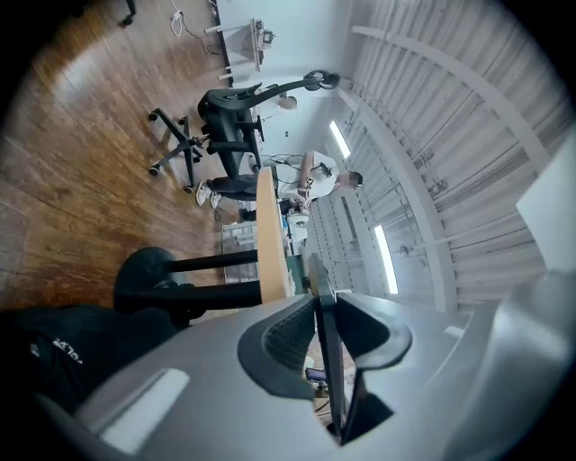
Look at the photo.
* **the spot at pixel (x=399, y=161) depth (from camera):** 1.64 meters
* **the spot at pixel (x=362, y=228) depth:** 3.33 meters
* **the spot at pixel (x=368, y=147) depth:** 2.56 meters
